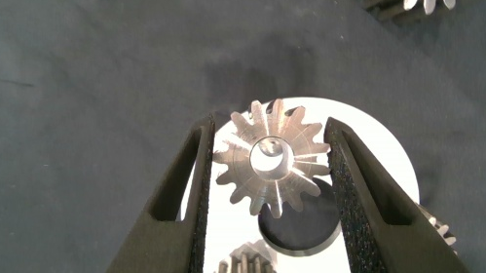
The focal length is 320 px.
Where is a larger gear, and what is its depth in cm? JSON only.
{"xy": [269, 157], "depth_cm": 11.5}
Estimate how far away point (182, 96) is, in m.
0.18
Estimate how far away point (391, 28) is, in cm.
17.2
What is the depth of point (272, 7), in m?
0.17
